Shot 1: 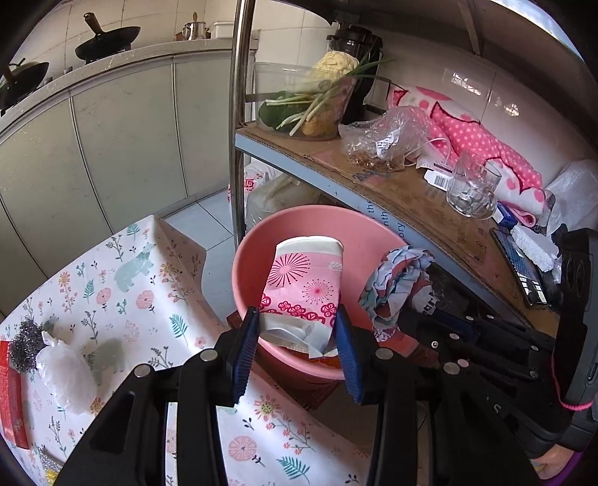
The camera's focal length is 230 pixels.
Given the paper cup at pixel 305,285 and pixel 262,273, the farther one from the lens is pixel 262,273.
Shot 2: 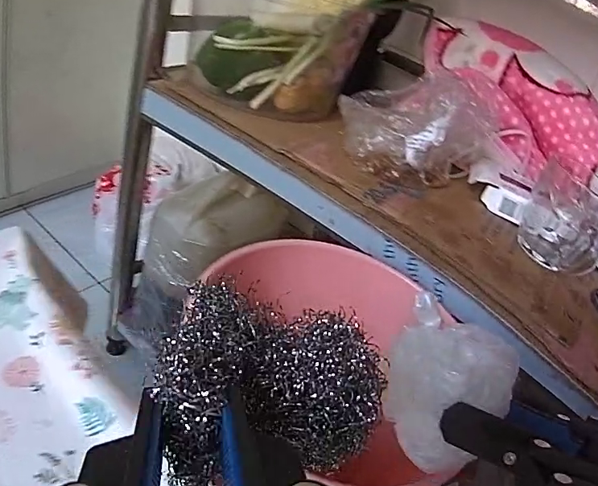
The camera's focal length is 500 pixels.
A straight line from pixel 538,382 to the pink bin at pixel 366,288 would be 18 centimetres long.
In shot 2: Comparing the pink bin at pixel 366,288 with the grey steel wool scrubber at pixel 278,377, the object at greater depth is the pink bin.
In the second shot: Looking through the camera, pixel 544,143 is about 59 centimetres away.
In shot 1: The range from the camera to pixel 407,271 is 15 centimetres.
